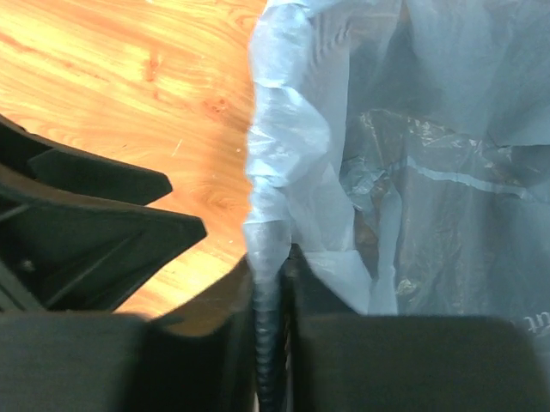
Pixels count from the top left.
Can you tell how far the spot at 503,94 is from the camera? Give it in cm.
28.2 cm

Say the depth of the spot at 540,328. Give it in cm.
27.8 cm

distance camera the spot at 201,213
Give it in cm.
42.3 cm

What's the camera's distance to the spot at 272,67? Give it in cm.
12.9 cm

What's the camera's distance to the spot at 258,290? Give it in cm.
10.8 cm

